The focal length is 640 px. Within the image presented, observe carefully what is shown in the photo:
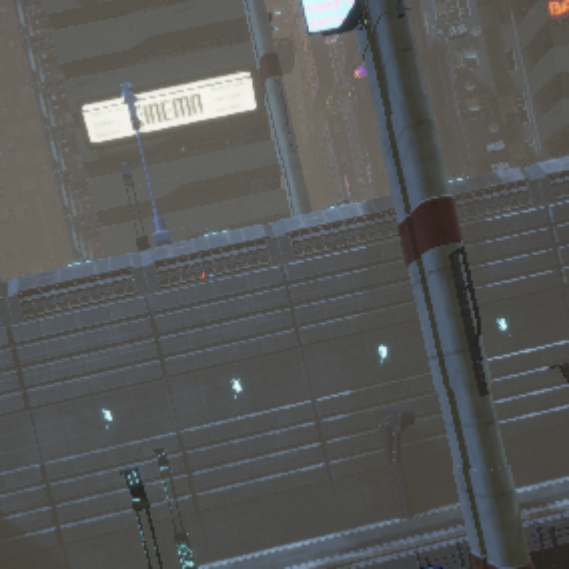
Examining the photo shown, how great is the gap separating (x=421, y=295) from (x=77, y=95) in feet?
102

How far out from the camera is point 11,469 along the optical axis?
26037 mm

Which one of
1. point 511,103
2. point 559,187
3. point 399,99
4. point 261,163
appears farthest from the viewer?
point 511,103

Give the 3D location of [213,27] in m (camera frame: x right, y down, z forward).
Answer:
(-4.53, -15.07, 43.22)

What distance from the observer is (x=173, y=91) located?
40.9 metres

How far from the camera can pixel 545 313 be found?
2965 centimetres

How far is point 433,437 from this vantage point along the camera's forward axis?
27.9m

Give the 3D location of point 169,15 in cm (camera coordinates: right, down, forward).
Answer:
(-713, -1559, 4264)

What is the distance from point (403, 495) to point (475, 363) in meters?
13.3

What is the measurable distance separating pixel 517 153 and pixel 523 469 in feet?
76.7

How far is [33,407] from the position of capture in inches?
1035

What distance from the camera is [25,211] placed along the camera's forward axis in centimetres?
6561

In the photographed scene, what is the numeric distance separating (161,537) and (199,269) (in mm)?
11833

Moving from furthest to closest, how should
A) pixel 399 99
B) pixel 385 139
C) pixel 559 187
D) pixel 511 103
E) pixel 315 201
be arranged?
1. pixel 315 201
2. pixel 511 103
3. pixel 559 187
4. pixel 385 139
5. pixel 399 99

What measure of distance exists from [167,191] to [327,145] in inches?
1220

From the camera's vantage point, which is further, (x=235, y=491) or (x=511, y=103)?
(x=511, y=103)

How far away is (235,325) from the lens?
91.4 feet

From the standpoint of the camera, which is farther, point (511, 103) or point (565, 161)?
point (511, 103)

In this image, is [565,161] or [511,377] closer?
[511,377]

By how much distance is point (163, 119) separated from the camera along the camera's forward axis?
41.0 m

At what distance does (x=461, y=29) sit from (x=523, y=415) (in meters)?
25.5

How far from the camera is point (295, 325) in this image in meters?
28.6

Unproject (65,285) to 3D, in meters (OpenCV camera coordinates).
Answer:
(-9.62, 0.20, 28.08)
